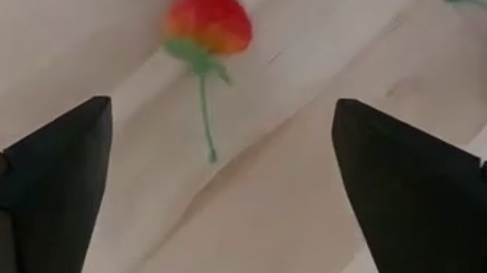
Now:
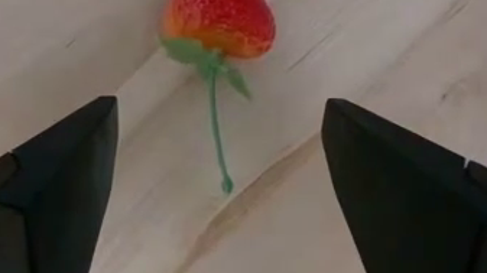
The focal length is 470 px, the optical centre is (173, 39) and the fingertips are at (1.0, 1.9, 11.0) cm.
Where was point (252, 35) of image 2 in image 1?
[236, 36]
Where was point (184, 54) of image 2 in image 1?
[180, 52]
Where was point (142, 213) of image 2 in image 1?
[140, 183]
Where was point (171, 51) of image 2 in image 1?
[169, 50]
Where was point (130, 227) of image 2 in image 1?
[130, 196]
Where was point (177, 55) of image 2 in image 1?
[174, 53]
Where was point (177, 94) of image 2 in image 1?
[172, 85]
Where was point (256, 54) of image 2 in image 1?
[239, 50]
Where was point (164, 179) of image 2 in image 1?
[159, 155]
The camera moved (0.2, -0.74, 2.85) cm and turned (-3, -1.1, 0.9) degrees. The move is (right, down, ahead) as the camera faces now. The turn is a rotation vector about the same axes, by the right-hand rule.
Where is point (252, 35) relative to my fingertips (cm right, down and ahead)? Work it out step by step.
Same point in image 1: (236, 36)
Lens distortion: small
Without the rotation = (236, 36) rotated by (3, 1.1, -0.9) degrees = (245, 10)
Parallax in y = 10 - 35 = -25 px
Pixels from centre = 10 - 39 = -29 px
Depth = (focal length · move down - pixels from centre · move ahead) / parallax = (470 · (-0.74) - (-29) · 2.85) / (-25) = (-347.8 - (-82.65)) / (-25) = -265.15 / (-25) = 10.6 cm
Right of the camera = (x - centre x) · depth / focal length = (252 - 173) · 10.6 / 470 = 1.8 cm
Down from the camera = (y - centre y) · depth / focal length = (35 - 39) · 10.6 / 470 = -0.1 cm
From the fingertips = (right, down, depth) - fingertips = (1.8, -0.1, 10.6) - (1.0, 1.9, 11.0) = (0.8, -2.0, -0.4) cm
Is that point where the fingertips would close? no
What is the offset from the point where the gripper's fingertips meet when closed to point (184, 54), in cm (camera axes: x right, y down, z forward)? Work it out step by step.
Same point in image 1: (180, 52)
Lens distortion: small
Without the rotation = (180, 52) rotated by (3, 1.1, -0.9) degrees = (189, 27)
Parallax in y = 27 - 54 = -27 px
Pixels from centre = 27 - 39 = -12 px
Depth = (focal length · move down - pixels from centre · move ahead) / parallax = (470 · (-0.74) - (-12) · 2.85) / (-27) = (-347.8 - (-34.2)) / (-27) = -313.6 / (-27) = 11.6 cm
Right of the camera = (x - centre x) · depth / focal length = (184 - 173) · 11.6 / 470 = 0.3 cm
Down from the camera = (y - centre y) · depth / focal length = (54 - 39) · 11.6 / 470 = 0.4 cm
From the fingertips = (right, down, depth) - fingertips = (0.3, 0.4, 11.6) - (1.0, 1.9, 11.0) = (-0.7, -1.5, 0.6) cm
Is that point where the fingertips would close? maybe
